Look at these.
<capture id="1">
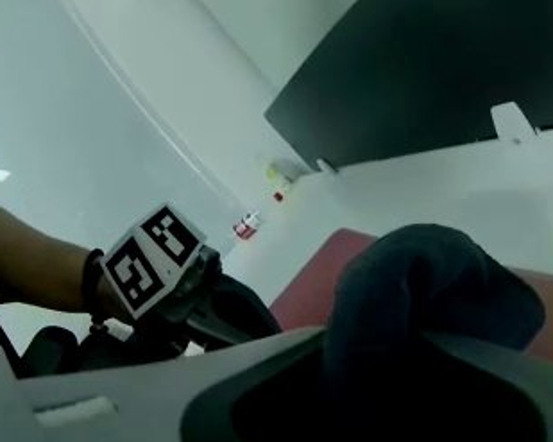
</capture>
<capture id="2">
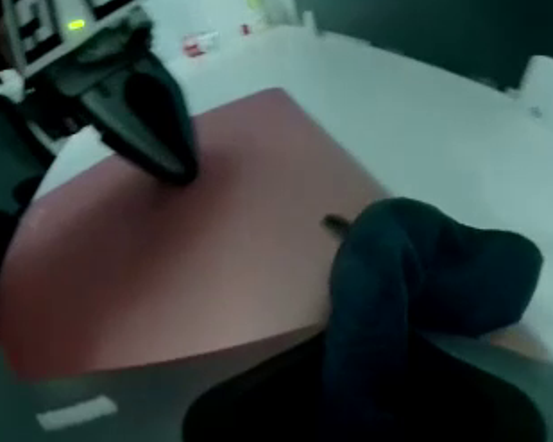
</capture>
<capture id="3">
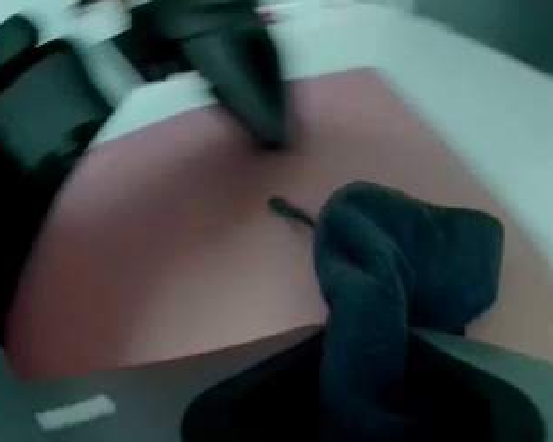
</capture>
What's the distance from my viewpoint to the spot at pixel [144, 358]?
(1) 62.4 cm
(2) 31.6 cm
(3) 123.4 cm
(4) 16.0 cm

4

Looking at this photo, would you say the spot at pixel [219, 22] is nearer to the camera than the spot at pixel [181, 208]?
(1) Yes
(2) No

1

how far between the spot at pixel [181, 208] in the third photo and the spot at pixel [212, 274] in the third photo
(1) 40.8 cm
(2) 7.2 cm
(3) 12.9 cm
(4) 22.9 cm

2

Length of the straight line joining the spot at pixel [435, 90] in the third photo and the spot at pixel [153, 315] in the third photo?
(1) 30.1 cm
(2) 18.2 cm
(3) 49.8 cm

1

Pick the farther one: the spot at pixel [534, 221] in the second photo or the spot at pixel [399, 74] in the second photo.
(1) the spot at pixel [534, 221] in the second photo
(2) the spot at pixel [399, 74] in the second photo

2

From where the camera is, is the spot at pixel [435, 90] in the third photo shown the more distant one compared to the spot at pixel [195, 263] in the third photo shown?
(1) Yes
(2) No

1

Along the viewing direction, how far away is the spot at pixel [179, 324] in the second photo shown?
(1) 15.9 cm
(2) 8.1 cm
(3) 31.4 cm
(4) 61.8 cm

1

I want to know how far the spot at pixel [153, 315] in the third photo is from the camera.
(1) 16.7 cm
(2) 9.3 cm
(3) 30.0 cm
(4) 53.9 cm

1

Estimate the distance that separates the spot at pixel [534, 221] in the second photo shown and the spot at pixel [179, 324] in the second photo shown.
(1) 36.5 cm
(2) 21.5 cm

2

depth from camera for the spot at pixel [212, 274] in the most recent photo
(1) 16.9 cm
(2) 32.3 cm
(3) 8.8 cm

1

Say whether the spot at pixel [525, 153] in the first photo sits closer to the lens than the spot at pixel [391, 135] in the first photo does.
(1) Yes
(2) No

1

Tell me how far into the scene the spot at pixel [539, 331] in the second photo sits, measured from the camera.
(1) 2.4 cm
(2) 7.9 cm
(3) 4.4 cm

2

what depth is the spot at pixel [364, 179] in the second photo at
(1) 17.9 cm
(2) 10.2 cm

1

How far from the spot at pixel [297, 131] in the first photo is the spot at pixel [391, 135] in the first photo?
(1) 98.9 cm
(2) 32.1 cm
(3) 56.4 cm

2

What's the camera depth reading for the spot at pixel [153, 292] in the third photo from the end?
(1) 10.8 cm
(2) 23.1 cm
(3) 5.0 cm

2

